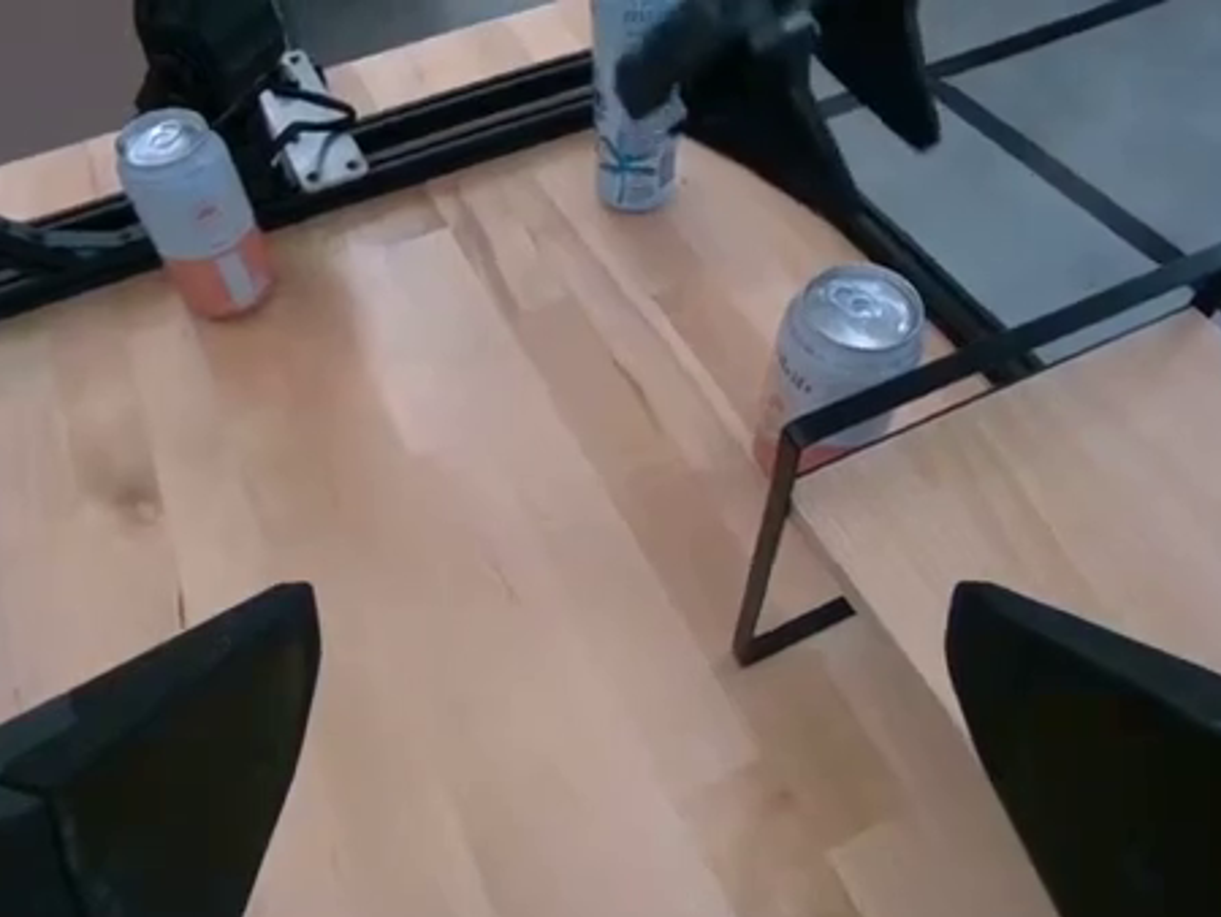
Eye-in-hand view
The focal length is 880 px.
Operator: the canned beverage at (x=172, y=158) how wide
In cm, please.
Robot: Around 6.4 cm across.
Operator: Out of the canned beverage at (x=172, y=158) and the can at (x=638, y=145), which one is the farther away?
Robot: The can sits farther back.
